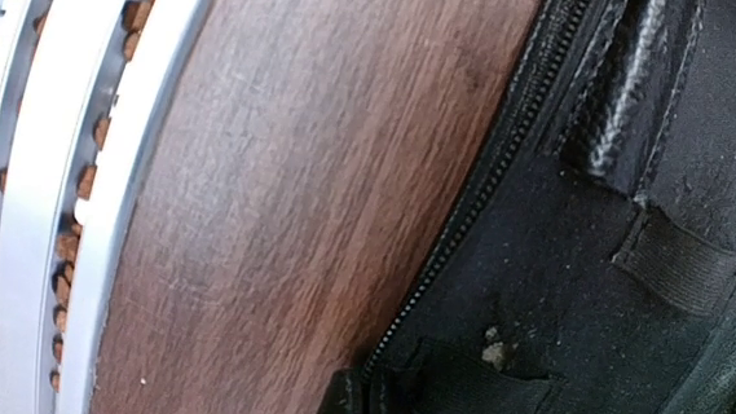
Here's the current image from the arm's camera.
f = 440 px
Q1. Is the open black zip case @ [611, 272] within 4 centimetres of the gripper's line of approach? Answer yes or no.
A1. no

Q2. Estimate the camera's range to the open black zip case @ [611, 272]. Measure in cm. No need to be exact. Spell it out.
A2. nine centimetres

